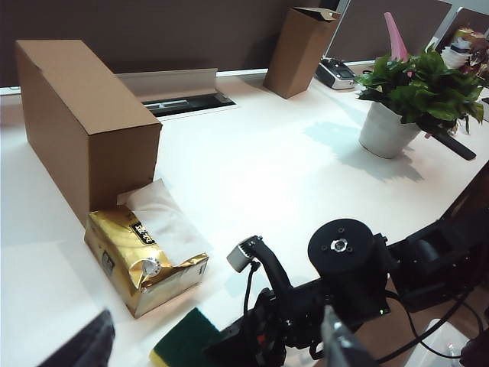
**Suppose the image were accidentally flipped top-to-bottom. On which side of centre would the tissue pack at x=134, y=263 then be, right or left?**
left

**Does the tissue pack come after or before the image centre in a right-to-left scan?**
after

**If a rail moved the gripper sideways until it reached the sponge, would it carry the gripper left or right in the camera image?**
left

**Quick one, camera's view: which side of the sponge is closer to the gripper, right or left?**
right

